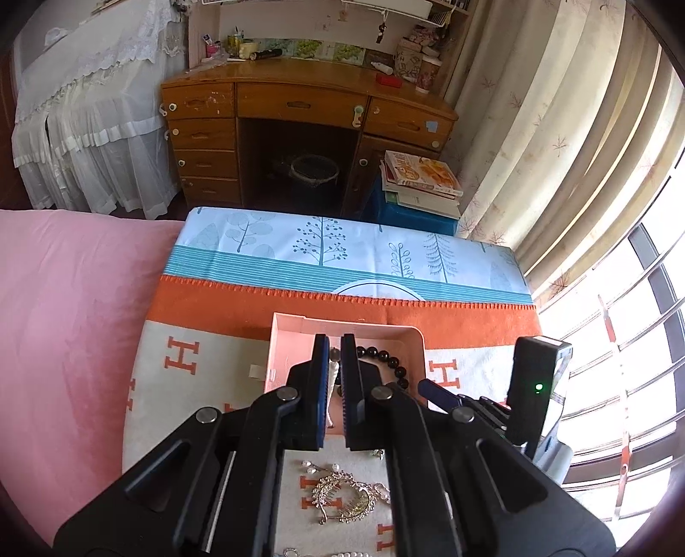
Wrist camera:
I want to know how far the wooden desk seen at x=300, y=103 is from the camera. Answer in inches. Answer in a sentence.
Along the camera's viewing axis, the wooden desk seen at x=300, y=103 is 32.6 inches out.

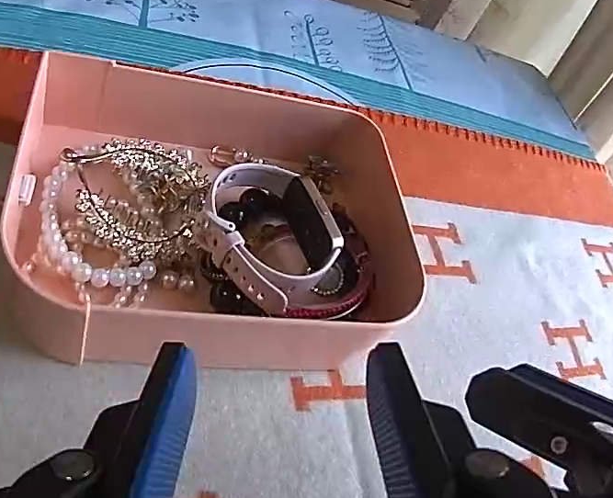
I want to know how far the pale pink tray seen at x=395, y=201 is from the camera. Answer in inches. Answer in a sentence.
Along the camera's viewing axis, the pale pink tray seen at x=395, y=201 is 10.8 inches out.

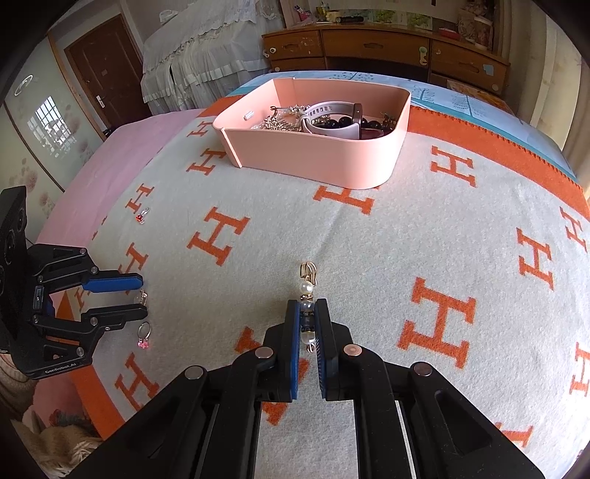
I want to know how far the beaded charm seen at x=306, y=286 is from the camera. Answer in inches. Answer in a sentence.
Along the camera's viewing axis, the beaded charm seen at x=306, y=286 is 5.3 inches out.

